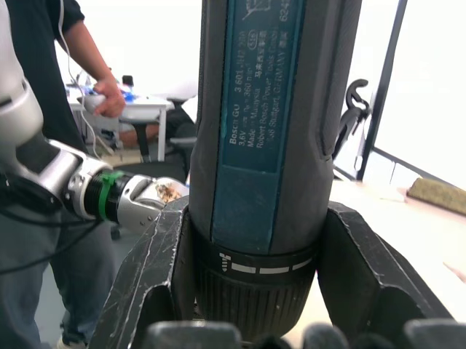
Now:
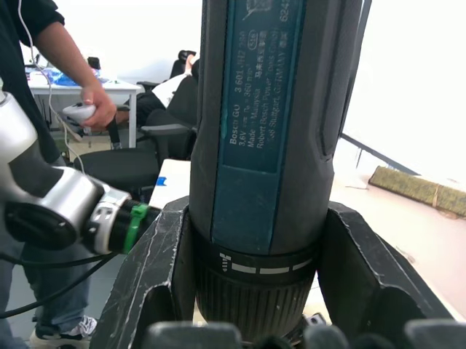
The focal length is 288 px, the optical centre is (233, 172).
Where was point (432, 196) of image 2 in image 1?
out of view
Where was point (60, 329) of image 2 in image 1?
[85, 337]
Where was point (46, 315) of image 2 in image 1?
[72, 321]
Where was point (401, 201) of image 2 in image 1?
[445, 215]
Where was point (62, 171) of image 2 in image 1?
moved
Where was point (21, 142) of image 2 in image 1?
moved
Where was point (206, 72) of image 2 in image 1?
on the gripper
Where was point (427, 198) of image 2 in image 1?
out of view
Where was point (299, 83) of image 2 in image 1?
on the gripper
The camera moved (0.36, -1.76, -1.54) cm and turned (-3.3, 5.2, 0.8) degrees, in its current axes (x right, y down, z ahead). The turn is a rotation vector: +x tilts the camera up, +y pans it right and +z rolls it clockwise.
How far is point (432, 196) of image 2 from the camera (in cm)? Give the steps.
Same point in image 1: out of view, so can't triangulate
Estimated depth ≈ 62.4 cm
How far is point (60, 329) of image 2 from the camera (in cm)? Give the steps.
Same point in image 1: (85, 337)
Lens distortion: small
Corrected for the turn = (85, 337) rotated by (3.3, -5.2, -0.8) degrees = (58, 326)
Disparity in y = 326 - 329 = -3 px, too small to triangulate
Estimated depth ≈ 91.5 cm
